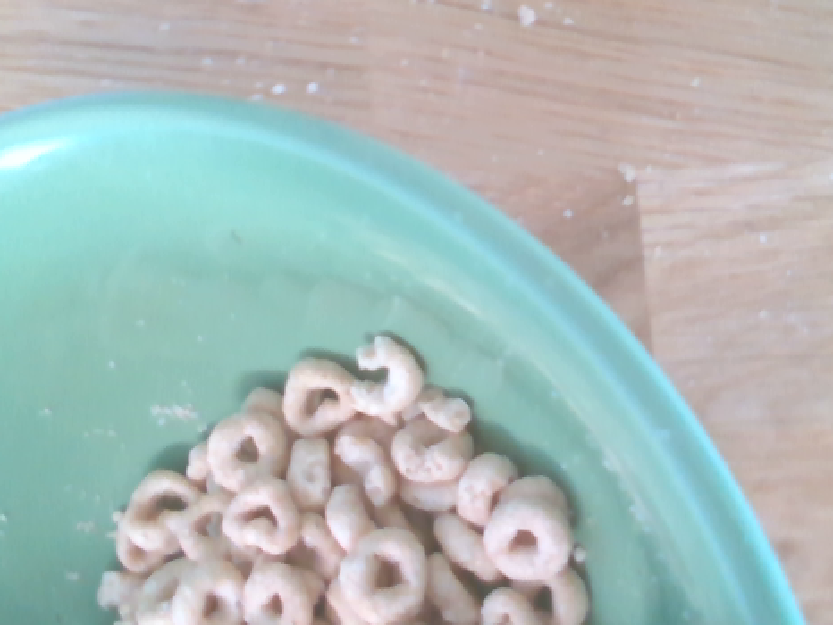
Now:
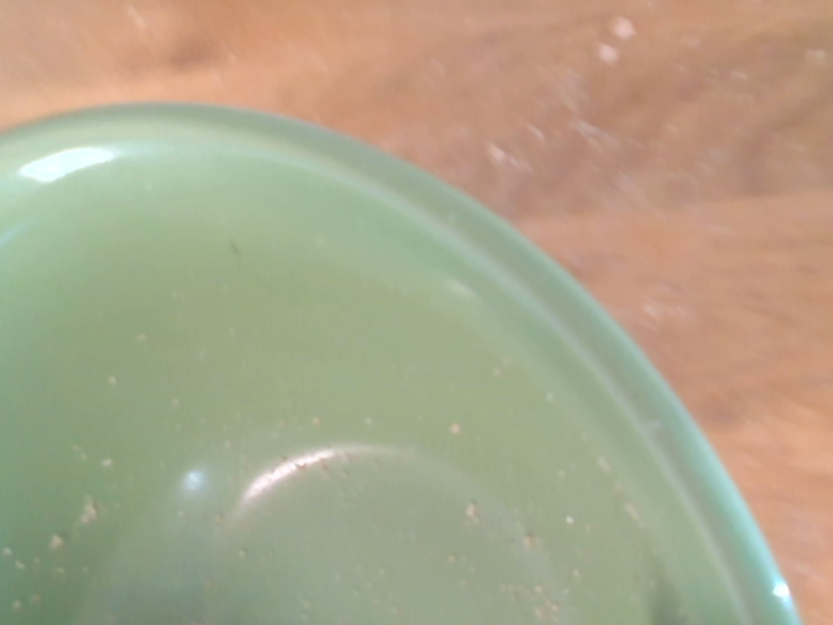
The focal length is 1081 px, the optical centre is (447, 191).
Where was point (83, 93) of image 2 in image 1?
out of view
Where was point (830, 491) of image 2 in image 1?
out of view
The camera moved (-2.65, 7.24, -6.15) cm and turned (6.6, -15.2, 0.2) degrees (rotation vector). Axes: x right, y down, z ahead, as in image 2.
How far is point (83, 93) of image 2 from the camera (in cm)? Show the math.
Match in image 1: out of view, so can't triangulate
Depth ≈ 30.3 cm
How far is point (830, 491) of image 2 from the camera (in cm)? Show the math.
Match in image 1: out of view, so can't triangulate
Depth ≈ 22.9 cm
